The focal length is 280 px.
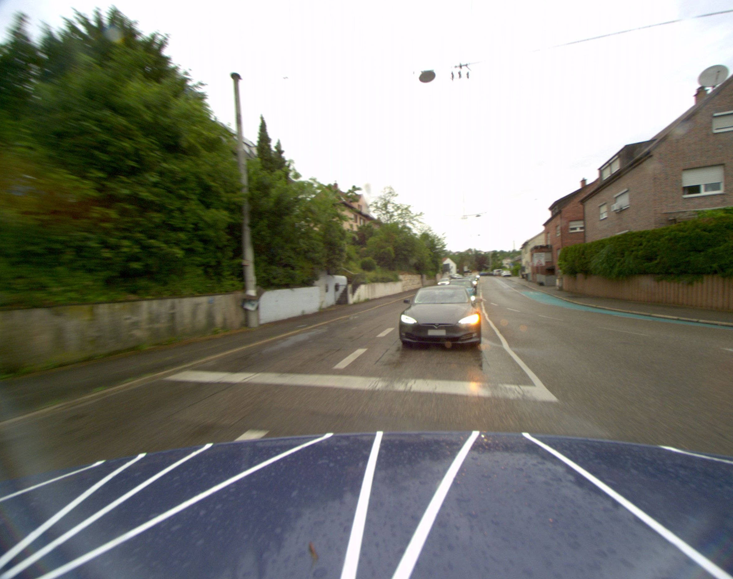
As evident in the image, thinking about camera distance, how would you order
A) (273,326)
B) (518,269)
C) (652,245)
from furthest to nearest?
(518,269) → (652,245) → (273,326)

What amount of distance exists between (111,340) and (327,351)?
500 centimetres

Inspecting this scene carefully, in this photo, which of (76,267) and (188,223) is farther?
(188,223)

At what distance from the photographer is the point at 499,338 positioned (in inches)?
320

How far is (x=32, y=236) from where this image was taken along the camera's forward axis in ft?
19.9

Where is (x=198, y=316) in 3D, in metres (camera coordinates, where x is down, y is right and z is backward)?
(0.86, -5.20, -9.16)

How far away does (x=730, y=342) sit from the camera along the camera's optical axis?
7458 mm

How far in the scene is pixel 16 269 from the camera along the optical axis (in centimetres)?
600

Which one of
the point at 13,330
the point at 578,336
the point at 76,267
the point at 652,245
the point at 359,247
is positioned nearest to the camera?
the point at 13,330

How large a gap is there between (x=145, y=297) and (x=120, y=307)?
0.79 metres

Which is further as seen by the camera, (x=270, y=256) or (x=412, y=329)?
(x=270, y=256)

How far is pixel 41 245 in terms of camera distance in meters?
6.12

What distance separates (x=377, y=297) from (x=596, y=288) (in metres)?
16.4

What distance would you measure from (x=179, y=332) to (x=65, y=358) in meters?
2.49

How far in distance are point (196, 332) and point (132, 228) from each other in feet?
11.0

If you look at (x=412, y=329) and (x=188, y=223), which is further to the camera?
(x=188, y=223)

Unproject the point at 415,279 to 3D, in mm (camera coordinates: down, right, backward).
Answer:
(-1475, 7288, -40976)

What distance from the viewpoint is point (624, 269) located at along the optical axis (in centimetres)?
1573

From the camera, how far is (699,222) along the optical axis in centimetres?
1377

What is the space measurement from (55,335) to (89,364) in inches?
35.3

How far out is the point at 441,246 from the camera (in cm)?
5533

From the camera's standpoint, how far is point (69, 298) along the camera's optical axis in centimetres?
658

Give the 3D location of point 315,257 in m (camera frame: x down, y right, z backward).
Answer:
(-1.72, -2.67, -15.31)
